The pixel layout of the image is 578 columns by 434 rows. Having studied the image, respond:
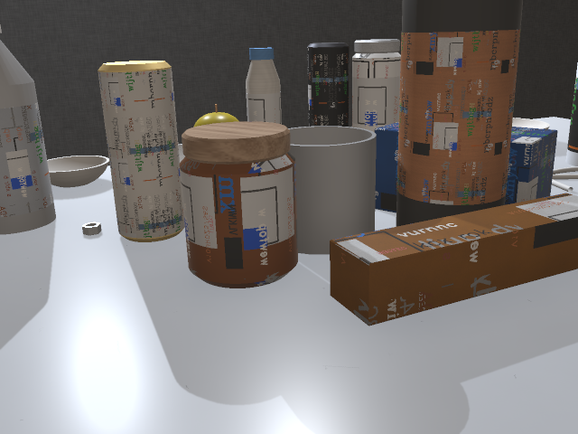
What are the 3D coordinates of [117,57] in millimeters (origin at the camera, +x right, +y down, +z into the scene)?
(-902, -840, 3076)

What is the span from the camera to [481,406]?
0.25 m

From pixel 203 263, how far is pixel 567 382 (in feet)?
0.69

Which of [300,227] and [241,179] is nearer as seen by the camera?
[241,179]

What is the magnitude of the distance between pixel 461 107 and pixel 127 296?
0.24 m

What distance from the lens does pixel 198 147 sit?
0.34 m

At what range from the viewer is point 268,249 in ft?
1.18

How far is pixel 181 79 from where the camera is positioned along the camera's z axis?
324.4 cm

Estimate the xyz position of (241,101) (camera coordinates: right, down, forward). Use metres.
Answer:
(-0.279, -0.676, 3.427)

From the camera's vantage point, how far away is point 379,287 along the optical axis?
1.026 feet

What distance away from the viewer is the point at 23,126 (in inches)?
18.46

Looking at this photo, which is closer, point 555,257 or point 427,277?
point 427,277

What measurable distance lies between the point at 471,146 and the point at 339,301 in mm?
134

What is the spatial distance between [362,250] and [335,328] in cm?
4.5

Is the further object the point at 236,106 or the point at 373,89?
the point at 236,106

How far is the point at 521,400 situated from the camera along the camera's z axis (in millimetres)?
252

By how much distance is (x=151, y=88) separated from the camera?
1.371ft
